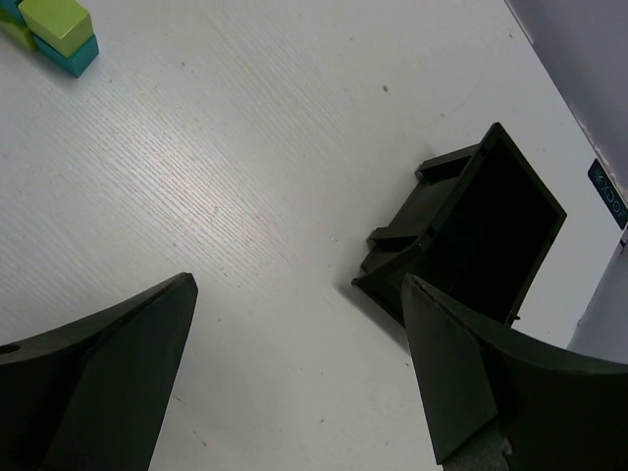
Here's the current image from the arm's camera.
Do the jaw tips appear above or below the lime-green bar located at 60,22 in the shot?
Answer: below
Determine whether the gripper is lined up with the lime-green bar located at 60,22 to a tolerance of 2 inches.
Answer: no
